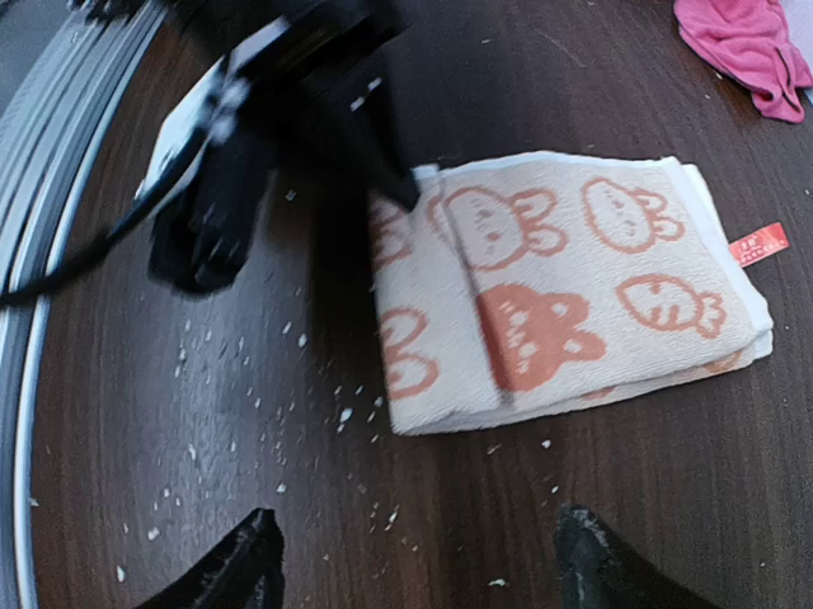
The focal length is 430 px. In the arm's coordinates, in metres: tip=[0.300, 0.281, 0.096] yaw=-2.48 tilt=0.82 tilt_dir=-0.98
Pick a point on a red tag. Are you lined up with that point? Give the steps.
Red tag: at (755, 248)
Where the gripper would land if it went straight down: (405, 508)
Gap right in the picture: about 0.221 m
Gap up in the picture: about 0.126 m
Picture right, in the arm's axes = (cos(yaw), sin(yaw)) = (cos(-2.48), sin(-2.48)) = (-0.789, -0.614)
Picture up, in the arm's axes = (-sin(yaw), cos(yaw)) = (0.614, -0.789)
Move = gap right * picture right + gap up * picture up = 0.221 * (-0.789, -0.614) + 0.126 * (0.614, -0.789) = (-0.097, -0.235) m
New position = tip + move = (0.300, 0.281) + (-0.097, -0.235) = (0.203, 0.046) m
Length of the move = sqrt((-0.097)^2 + (-0.235)^2) = 0.254 m
Lined up (within 0.02 m)? 0.254 >= 0.02, so no
